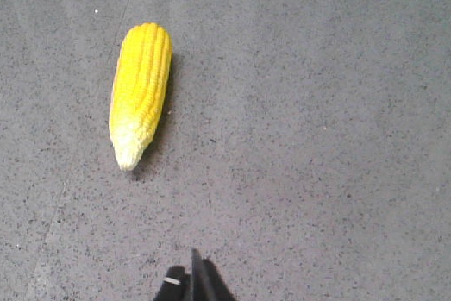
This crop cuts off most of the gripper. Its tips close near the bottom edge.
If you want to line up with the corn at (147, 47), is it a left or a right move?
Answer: left
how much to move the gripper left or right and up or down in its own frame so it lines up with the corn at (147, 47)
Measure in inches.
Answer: 1.7 to the left and 1.8 up
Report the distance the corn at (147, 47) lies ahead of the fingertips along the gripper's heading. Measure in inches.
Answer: 13.0
